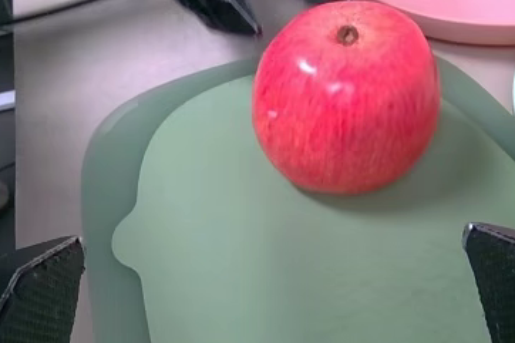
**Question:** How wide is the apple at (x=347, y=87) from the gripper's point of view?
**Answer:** 73 millimeters

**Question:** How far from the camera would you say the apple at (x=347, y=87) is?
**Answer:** 206 millimeters

